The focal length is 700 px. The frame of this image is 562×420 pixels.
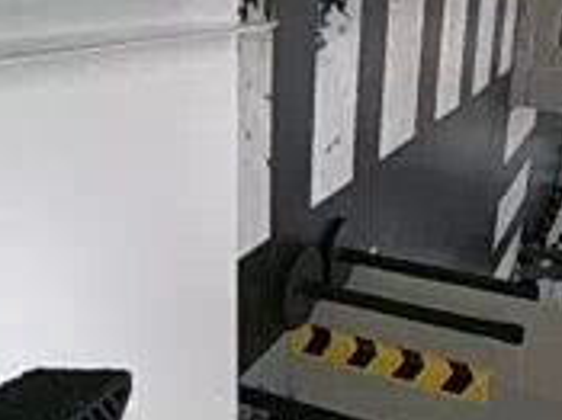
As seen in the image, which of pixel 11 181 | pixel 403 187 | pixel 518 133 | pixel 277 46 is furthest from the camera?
pixel 518 133

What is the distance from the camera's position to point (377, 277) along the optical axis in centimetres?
337.8

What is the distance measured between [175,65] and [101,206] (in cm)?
13.5

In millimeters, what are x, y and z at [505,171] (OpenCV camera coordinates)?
(2335, -397, 6971)

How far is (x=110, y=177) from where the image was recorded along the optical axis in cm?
56.3

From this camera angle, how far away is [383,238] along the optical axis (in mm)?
3703

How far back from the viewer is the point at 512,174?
23.974ft

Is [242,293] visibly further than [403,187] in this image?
No

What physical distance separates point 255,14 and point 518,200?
6.658 m

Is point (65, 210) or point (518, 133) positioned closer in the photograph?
point (65, 210)

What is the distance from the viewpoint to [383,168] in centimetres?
348.9

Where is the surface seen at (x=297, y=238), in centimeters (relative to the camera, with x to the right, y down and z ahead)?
(7.2, 10.9, 273.4)

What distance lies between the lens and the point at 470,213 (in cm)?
562.0

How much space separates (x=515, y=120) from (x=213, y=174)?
6.683m

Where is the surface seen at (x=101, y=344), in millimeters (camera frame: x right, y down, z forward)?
(-139, 107, 593)

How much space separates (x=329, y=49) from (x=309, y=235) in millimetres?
750

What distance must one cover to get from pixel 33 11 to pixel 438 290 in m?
3.030

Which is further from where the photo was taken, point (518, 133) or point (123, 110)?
point (518, 133)

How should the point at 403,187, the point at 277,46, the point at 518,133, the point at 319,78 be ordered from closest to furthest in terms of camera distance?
1. the point at 277,46
2. the point at 319,78
3. the point at 403,187
4. the point at 518,133

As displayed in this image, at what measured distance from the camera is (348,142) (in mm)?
2993

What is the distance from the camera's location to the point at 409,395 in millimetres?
2680

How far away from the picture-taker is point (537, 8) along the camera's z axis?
6.359 m

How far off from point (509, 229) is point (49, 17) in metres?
7.787
